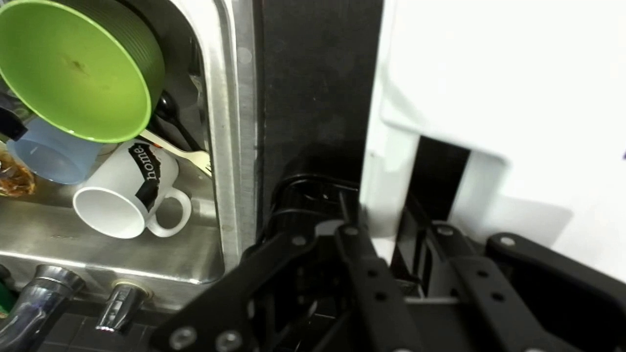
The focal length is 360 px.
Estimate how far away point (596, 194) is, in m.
0.125
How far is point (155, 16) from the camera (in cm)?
36.3
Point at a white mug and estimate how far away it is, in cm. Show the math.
Position in the image: (124, 190)
Edges: (102, 163), (173, 234)
Size in pixels = √((173 - 102)² + (234 - 163)²) = 100 px
True size ≈ 12.3 cm
Depth = focal length × true size / size in pixels = 360 × 12.3 / 100 = 44.3 cm
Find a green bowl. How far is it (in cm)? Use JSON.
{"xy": [73, 73], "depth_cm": 36.3}
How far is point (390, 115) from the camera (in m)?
0.123
